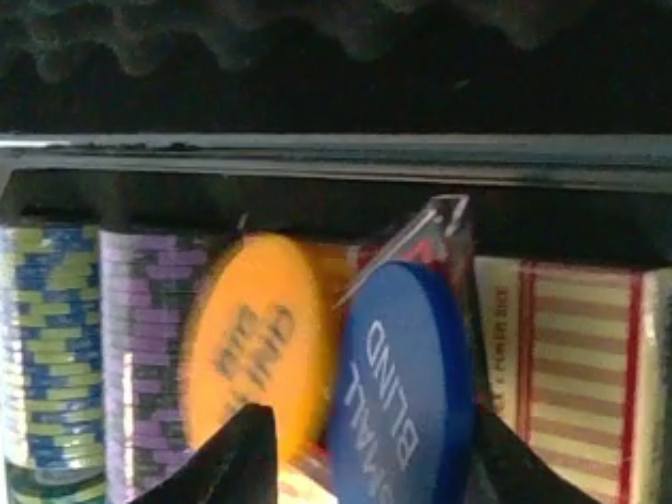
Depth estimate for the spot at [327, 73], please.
~6.9 inches
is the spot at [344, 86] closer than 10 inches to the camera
Yes
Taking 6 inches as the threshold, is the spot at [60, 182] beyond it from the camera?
Yes
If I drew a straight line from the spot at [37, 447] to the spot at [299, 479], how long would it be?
~3.7 inches
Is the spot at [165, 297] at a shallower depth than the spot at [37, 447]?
Yes
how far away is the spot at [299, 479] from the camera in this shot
~7.5 inches
